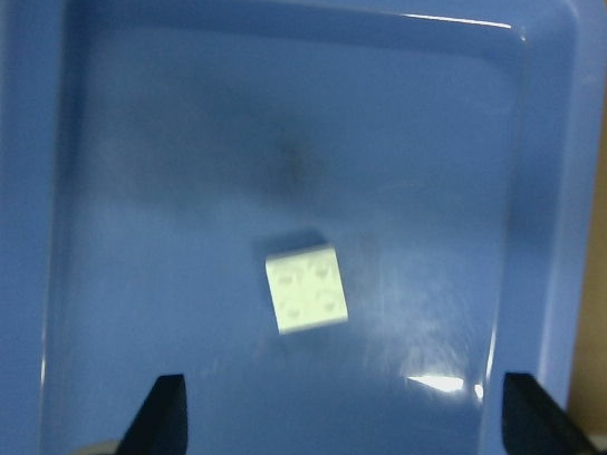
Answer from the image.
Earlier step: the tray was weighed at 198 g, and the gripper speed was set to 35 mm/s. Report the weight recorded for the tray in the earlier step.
198 g

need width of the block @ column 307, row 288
Approximately 31 millimetres

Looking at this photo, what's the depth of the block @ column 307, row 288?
Approximately 228 millimetres

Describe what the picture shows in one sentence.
A small whitish block lies in a shiny blue tray, with dark gripper fingers at the lower left and lower right corners.

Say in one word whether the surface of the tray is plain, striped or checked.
plain

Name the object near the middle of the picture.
a small pale block

